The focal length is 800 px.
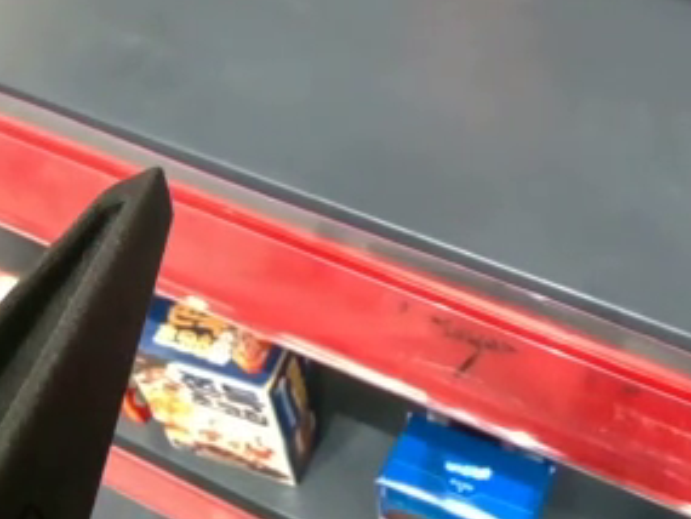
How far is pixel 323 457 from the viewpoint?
1.920 feet

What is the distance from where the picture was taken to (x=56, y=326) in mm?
95

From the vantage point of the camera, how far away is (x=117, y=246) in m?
0.11

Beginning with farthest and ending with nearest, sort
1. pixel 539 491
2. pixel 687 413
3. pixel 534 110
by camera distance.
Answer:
pixel 539 491 → pixel 534 110 → pixel 687 413

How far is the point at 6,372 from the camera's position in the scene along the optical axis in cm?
9.2

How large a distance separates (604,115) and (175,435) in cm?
42.8

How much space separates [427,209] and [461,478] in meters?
0.27

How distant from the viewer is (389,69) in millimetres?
249

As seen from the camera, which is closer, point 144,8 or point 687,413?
point 687,413

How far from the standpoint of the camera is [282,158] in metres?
0.23

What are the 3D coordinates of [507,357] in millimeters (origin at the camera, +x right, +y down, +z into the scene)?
(42, 26, 204)

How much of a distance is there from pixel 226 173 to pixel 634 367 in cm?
12.1

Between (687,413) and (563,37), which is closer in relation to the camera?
(687,413)

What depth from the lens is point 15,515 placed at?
0.08m

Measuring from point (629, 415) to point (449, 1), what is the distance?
15.0cm

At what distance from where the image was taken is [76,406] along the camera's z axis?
93 mm

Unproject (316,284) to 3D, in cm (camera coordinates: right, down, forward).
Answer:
(-0.8, 0.7, 22.4)

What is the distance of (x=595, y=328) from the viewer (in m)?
0.19

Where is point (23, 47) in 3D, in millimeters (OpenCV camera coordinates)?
(-104, -69, 265)

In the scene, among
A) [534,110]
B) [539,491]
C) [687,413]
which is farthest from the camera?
[539,491]

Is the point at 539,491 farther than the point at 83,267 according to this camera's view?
Yes

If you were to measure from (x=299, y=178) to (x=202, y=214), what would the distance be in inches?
1.19
